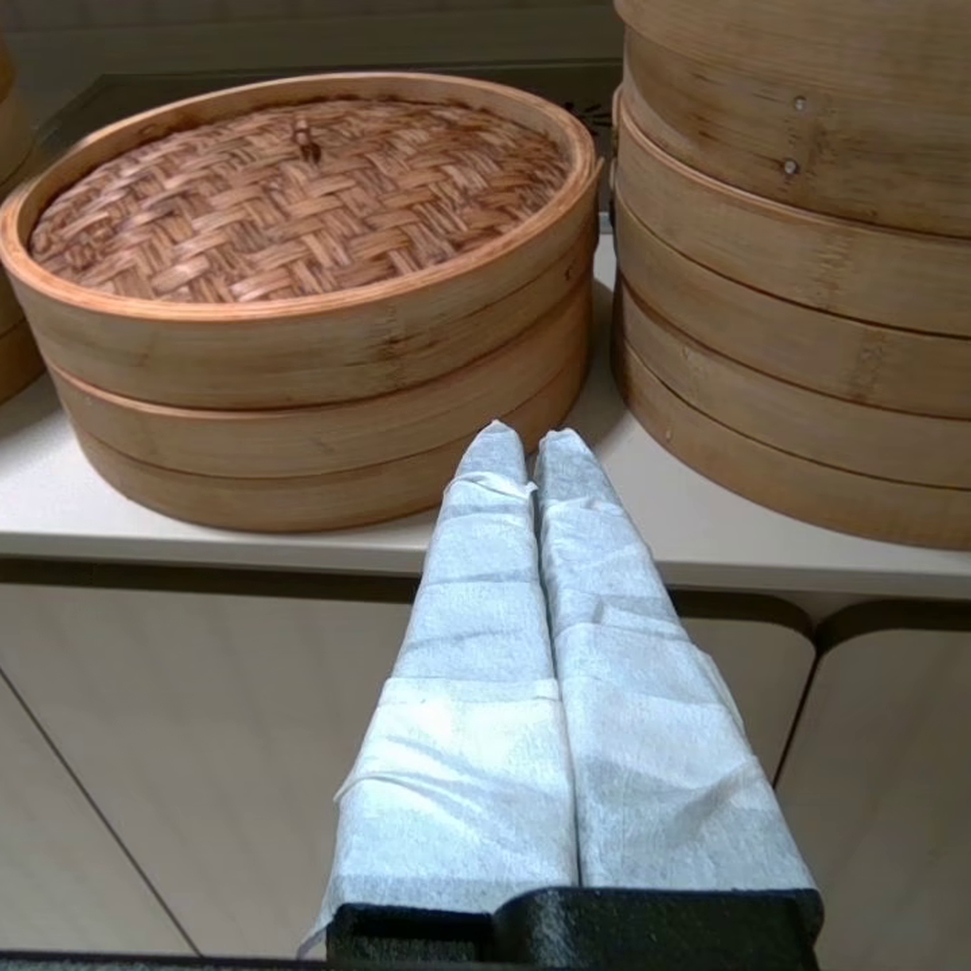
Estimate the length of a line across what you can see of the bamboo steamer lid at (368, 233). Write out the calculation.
Physical size ≈ 23.7 cm
Edges: (12, 280), (594, 204)
Apparent size = √((594 - 12)² + (280 - 204)²) = 587 px
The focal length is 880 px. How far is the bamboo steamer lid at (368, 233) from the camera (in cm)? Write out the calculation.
Depth = focal length · physical size / apparent size = 880 · 23.7 / 587 = 35.5 cm
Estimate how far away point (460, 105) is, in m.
0.43
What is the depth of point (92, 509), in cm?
41.5
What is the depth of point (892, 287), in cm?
28.8
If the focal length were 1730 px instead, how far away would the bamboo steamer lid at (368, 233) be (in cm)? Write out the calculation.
Depth = focal length · physical size / apparent size = 1730 · 23.7 / 587 = 69.8 cm
